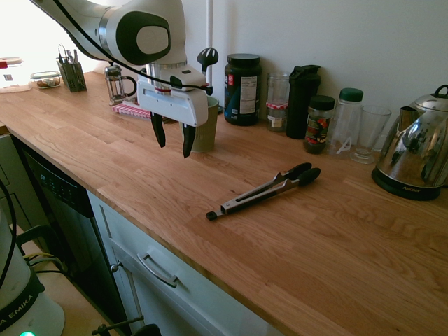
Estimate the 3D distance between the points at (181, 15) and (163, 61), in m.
0.094
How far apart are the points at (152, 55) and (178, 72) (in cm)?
8.0
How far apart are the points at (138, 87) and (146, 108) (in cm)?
5.0
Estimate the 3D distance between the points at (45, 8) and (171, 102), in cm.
26.2
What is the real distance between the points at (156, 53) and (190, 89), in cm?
9.5
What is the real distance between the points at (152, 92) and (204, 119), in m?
0.145
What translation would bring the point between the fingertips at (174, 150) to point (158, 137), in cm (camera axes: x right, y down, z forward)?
-4.1, -3.4, 0.0
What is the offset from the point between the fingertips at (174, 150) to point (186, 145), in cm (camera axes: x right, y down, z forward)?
3.7, -0.8, -5.1
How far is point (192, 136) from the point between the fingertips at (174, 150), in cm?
7.9
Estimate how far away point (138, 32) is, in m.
0.454
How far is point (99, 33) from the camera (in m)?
0.472
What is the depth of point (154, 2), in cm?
48.7
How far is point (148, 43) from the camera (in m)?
0.474
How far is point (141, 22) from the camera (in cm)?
45.3
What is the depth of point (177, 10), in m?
0.521
